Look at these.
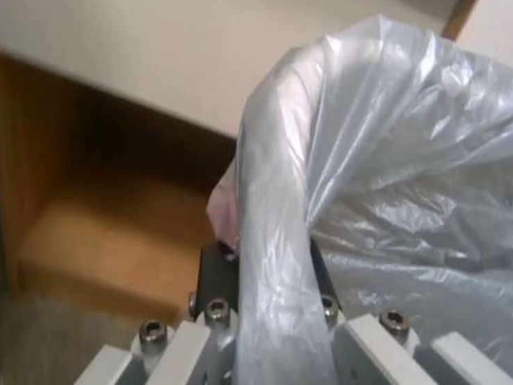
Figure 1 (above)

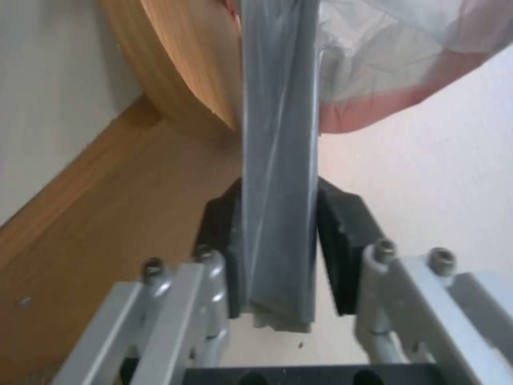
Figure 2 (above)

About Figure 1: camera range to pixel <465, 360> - 3 inches
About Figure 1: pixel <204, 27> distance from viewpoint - 11 inches
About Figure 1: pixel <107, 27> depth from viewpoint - 11 inches
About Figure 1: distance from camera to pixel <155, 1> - 11 inches
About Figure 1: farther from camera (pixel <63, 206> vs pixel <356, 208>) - Pixel <63, 206>
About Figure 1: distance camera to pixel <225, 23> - 11 inches
